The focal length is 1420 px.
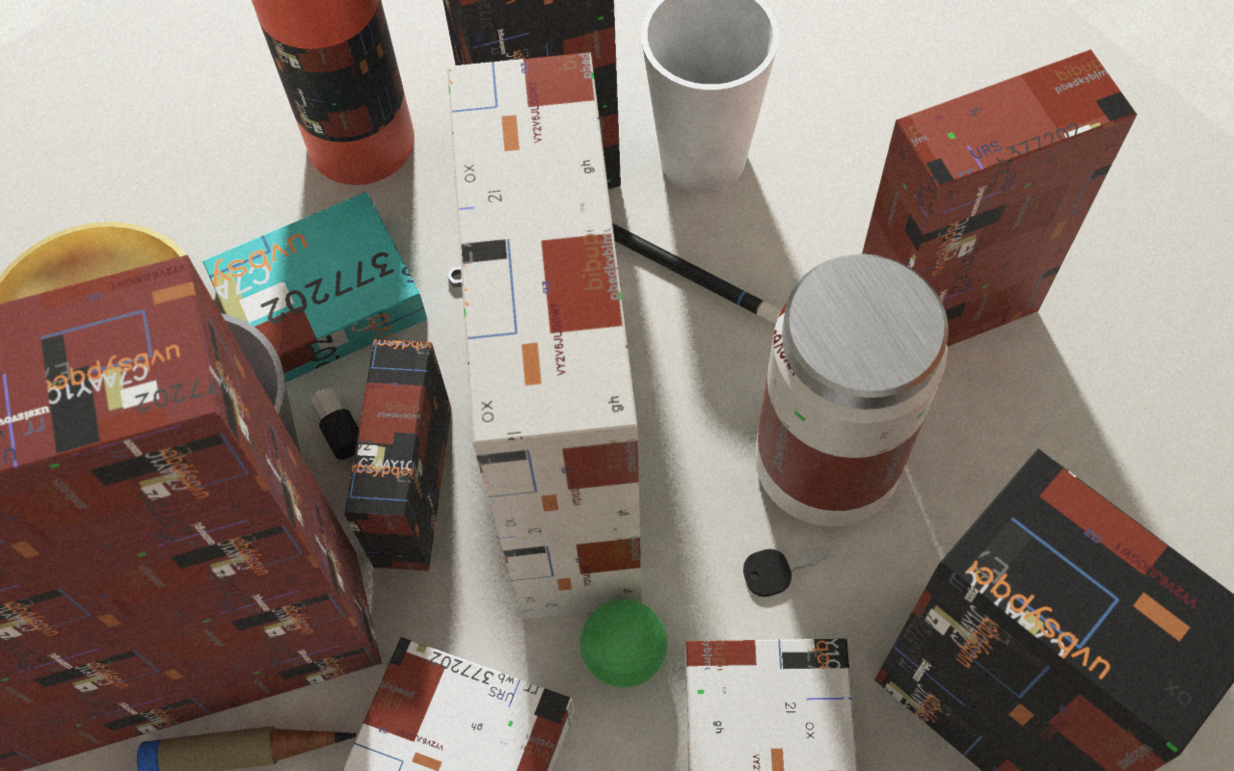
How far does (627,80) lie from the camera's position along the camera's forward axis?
2.651ft

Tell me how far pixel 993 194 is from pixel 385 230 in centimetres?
31.1

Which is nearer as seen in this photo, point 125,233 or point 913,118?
point 913,118

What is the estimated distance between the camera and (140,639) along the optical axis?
1.797ft

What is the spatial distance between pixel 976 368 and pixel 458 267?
0.897 ft

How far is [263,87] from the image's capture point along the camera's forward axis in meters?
0.812

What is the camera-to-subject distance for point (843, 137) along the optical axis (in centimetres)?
78.8

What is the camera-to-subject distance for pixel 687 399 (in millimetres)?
719

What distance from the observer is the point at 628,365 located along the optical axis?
0.496m

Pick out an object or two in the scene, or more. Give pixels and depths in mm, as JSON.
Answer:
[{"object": "box", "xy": [1063, 636], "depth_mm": 492}]

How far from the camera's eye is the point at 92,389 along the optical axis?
16.42 inches

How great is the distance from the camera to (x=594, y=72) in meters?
0.683

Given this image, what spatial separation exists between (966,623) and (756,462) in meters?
0.184

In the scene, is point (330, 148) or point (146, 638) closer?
point (146, 638)

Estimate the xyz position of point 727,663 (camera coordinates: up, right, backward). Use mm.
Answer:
(-124, 49, -632)

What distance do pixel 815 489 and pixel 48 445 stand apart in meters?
0.347

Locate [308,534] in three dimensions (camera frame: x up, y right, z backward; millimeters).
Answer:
(-56, -116, -533)

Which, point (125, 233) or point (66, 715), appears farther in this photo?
point (125, 233)
